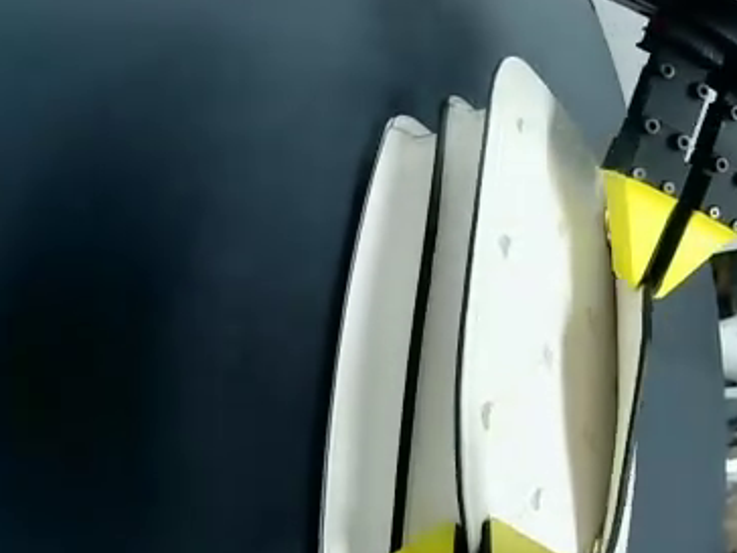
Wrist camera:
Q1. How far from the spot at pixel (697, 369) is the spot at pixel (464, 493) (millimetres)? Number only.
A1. 465

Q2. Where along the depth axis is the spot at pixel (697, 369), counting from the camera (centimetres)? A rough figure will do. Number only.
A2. 38

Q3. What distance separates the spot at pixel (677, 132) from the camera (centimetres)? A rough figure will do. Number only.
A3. 11

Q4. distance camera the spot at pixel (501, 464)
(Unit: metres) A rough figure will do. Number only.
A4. 0.10

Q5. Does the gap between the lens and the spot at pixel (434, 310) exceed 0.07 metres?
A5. Yes.

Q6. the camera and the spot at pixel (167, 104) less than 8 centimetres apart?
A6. No.

